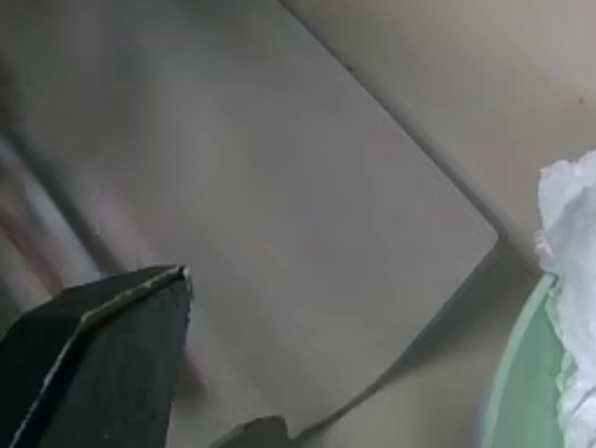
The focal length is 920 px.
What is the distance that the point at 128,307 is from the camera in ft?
0.267

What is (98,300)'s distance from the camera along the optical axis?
81 mm

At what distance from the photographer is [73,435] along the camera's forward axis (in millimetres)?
69

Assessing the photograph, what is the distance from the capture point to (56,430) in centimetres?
6.7
